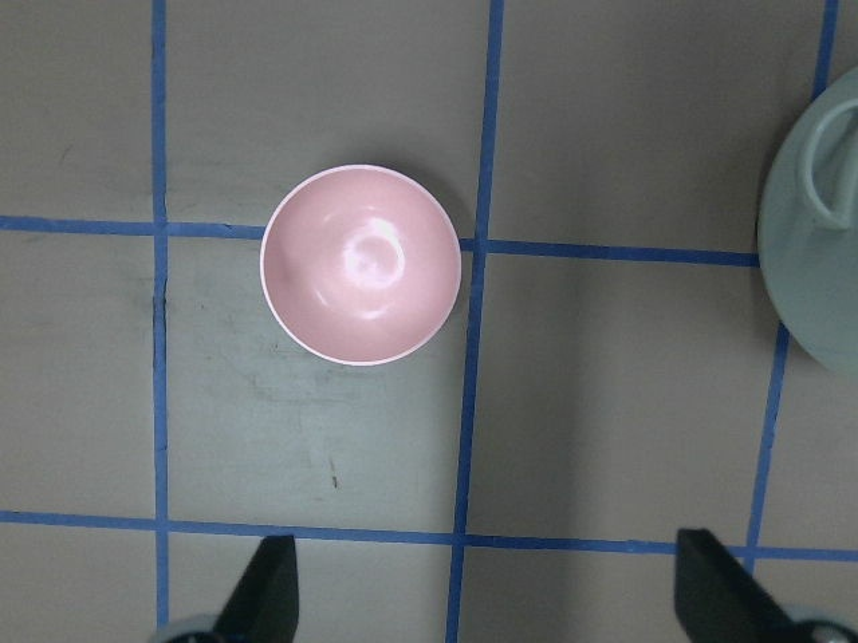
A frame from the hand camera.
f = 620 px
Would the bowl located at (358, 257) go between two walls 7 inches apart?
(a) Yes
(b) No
a
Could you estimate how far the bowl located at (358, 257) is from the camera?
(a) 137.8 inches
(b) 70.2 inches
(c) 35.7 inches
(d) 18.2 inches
d
